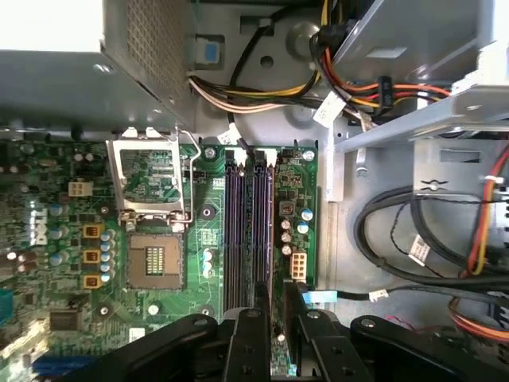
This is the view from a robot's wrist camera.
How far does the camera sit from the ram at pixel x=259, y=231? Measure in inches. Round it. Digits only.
9
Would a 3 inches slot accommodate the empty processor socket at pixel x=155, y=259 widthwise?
Yes
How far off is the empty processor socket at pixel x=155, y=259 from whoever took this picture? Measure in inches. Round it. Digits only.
9
